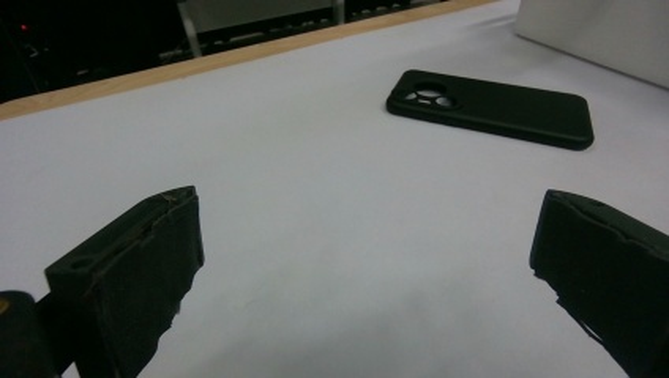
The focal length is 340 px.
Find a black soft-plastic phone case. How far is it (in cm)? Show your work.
Position in the image: (540, 115)
Edge pixels: (394, 87), (591, 125)
Span in pixels = √((591 − 394)² + (125 − 87)²) = 201 px
Actual span ≈ 16.2 cm
Depth = focal length × actual span / span in pixels = 340 × 16.2 / 201 = 27.4 cm
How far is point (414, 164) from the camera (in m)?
0.255
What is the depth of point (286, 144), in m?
0.278
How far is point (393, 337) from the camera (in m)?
0.163
